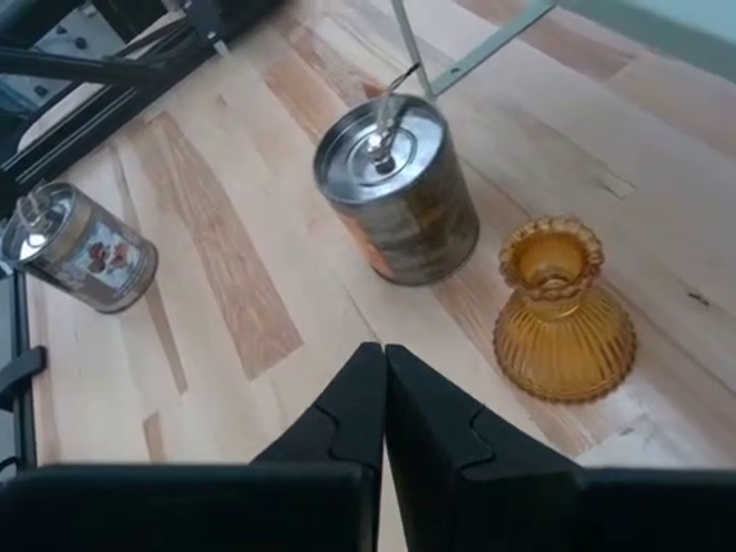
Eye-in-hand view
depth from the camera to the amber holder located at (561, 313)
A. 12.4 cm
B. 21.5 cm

B

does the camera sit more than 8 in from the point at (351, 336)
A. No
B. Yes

B

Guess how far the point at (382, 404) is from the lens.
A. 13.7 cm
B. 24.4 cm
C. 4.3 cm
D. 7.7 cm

D

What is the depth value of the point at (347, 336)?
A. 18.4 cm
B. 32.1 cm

B

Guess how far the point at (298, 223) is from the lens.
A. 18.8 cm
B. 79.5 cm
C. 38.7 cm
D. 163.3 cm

C

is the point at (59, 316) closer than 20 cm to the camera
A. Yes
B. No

B

